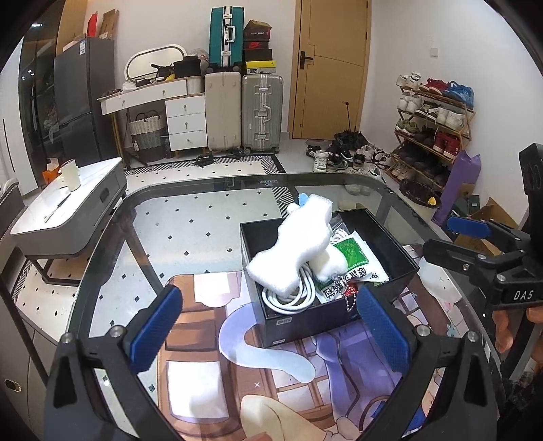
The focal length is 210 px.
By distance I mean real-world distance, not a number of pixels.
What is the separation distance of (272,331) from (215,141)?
1.786m

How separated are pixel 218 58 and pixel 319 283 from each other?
179.7 cm

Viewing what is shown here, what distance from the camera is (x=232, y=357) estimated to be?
7.03 inches

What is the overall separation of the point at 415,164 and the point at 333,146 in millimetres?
843

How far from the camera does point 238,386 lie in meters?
0.154

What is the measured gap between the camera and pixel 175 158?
1.710 m

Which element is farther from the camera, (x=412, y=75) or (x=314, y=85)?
(x=314, y=85)

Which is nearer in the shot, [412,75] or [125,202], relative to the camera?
[125,202]

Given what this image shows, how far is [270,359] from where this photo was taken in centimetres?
17.9

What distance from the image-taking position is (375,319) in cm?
8.0

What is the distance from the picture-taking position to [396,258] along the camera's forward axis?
0.218 m

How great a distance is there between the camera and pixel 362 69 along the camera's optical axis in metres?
1.747

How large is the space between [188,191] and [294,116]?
203.1 centimetres

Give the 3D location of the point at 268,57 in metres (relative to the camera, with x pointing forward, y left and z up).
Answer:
(1.353, 0.014, 1.436)

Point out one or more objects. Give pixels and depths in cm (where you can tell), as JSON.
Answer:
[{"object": "glass table", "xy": [204, 217]}, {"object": "black box", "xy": [387, 244], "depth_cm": 23.2}, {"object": "printed mat", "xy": [210, 339], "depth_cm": 19.2}, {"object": "white plush toy", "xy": [299, 244], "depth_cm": 16.2}, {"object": "bead chain", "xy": [350, 295]}, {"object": "coiled white cable", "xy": [292, 299]}]

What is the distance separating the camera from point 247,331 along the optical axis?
0.203 m

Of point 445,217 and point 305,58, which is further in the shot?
point 305,58

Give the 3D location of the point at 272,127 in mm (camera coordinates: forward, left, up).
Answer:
(1653, -12, 846)
